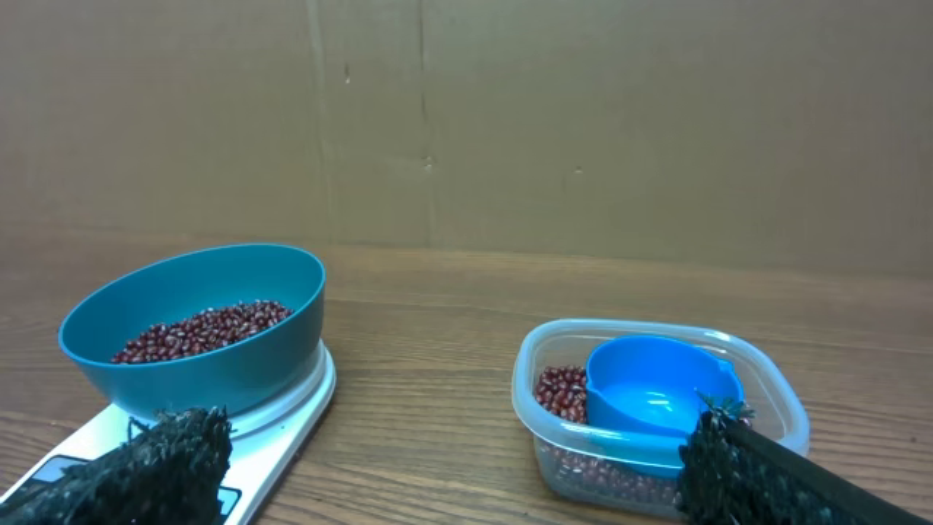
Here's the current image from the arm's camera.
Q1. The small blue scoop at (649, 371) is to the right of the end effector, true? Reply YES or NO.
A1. YES

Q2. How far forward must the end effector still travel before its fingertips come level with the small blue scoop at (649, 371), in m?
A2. 0.184 meters

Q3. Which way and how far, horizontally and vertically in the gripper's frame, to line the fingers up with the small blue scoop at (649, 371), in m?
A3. right by 0.123 meters, then down by 0.126 meters

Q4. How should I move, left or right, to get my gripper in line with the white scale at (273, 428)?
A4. left

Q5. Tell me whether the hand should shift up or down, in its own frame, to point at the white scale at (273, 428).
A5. down

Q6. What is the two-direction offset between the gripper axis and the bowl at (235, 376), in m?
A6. left by 0.138 meters, then down by 0.110 meters

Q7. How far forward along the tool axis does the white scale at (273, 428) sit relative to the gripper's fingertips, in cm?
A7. 17.1 centimeters

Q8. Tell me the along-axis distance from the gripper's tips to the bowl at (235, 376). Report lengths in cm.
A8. 15.5 centimeters

